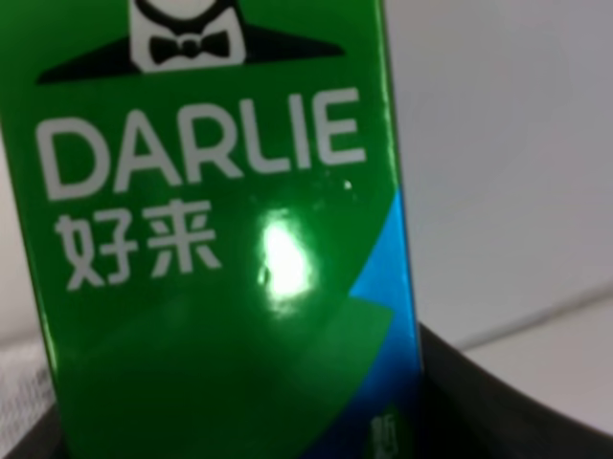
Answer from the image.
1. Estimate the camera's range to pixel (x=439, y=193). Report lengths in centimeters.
32.5 cm from the camera.
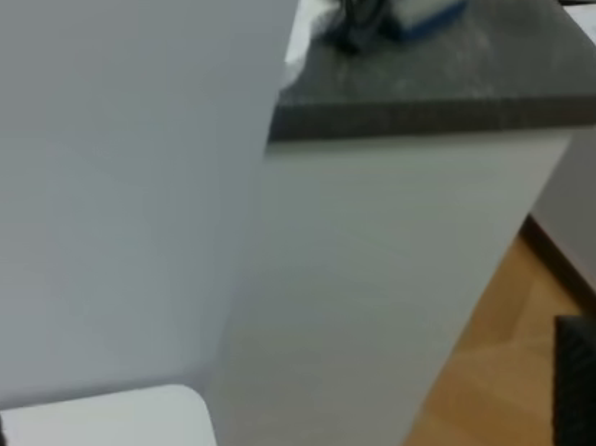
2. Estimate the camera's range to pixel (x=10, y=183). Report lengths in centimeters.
47.0 cm from the camera.
